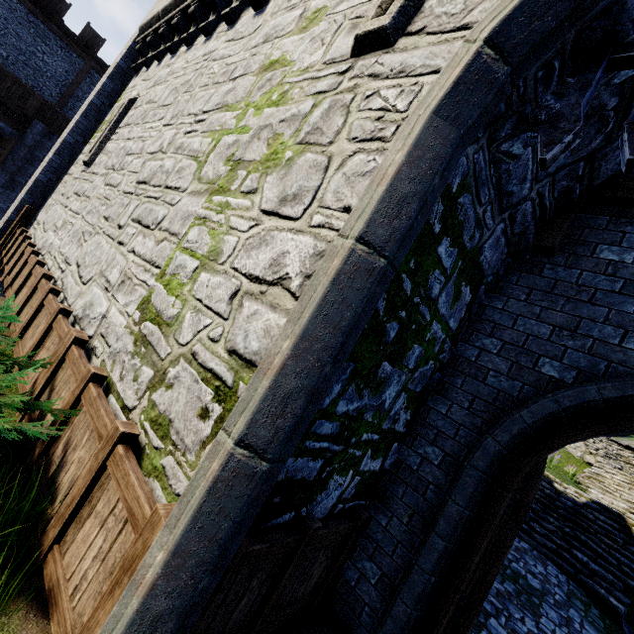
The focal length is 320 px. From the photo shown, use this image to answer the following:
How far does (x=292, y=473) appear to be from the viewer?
7.90 ft

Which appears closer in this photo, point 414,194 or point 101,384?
point 414,194

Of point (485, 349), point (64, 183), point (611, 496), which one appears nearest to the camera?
point (485, 349)

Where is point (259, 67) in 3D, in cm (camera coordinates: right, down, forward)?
(-84, -360, 458)

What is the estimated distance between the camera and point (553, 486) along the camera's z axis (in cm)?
1129

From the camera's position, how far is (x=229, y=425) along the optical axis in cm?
184

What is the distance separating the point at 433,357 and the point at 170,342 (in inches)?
109

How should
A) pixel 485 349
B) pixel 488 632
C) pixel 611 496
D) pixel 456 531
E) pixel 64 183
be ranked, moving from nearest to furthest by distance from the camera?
pixel 456 531, pixel 485 349, pixel 488 632, pixel 64 183, pixel 611 496

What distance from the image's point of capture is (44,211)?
955 centimetres

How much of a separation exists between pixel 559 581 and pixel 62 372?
433 inches

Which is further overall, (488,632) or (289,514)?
(488,632)

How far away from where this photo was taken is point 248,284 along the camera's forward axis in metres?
2.65

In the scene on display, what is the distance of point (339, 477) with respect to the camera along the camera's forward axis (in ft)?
9.82

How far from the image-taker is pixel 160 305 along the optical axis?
10.9 feet

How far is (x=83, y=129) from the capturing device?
10.2 metres

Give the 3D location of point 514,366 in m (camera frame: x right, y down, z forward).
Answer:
(2.25, 0.56, 3.60)

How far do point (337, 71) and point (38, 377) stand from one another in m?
4.84

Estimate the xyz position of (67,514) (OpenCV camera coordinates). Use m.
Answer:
(-1.87, 1.48, 2.38)

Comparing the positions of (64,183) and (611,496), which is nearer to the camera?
(64,183)

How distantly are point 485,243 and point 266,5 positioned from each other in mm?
5816

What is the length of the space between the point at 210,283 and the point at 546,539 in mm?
12025

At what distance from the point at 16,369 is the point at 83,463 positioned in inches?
110

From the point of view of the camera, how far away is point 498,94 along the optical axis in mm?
2020
